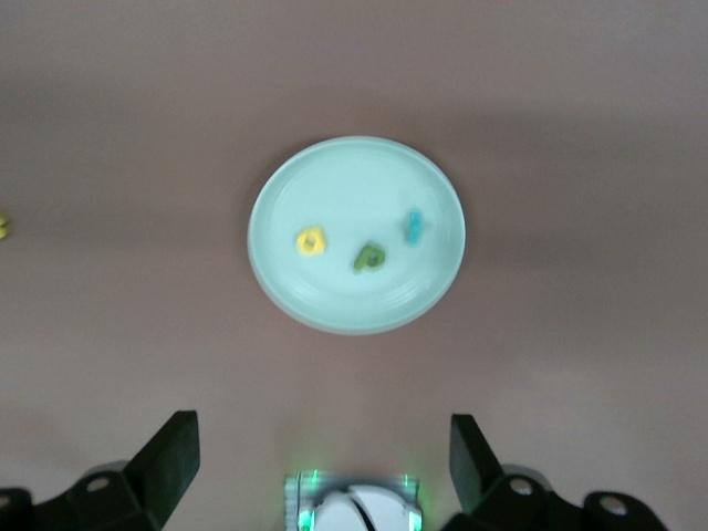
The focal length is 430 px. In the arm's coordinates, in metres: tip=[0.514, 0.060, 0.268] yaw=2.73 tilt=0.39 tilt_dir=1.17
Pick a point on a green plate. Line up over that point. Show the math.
Green plate: pixel (333, 177)
Going straight down, the gripper lands at: (340, 195)
Error right in the picture ~ -0.006 m
Error up in the picture ~ 0.017 m
Picture right, in the arm's axes = (cos(yaw), sin(yaw)) = (cos(2.73), sin(2.73)) = (-0.916, 0.400)
Picture up, in the arm's axes = (-sin(yaw), cos(yaw)) = (-0.400, -0.916)
Move = error right * picture right + error up * picture up = -0.006 * (-0.916, 0.400) + 0.017 * (-0.400, -0.916) = (-0.001, -0.018) m
Target = tip + move = (0.514, 0.060) + (-0.001, -0.018) = (0.513, 0.042) m
Length of the move = sqrt((-0.001)**2 + (-0.018)**2) = 0.018 m
Lined up already (within 0.02 m)? 0.018 < 0.02, so yes
